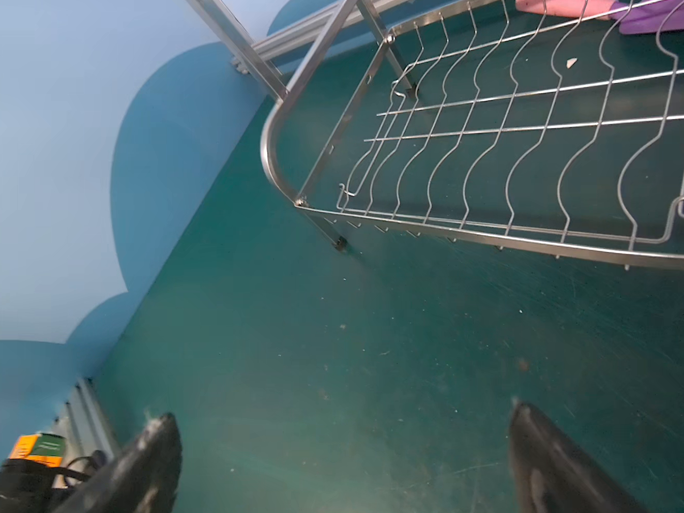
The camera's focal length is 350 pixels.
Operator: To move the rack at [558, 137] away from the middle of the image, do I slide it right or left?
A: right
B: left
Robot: A
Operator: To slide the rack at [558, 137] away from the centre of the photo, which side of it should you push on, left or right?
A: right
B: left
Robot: B
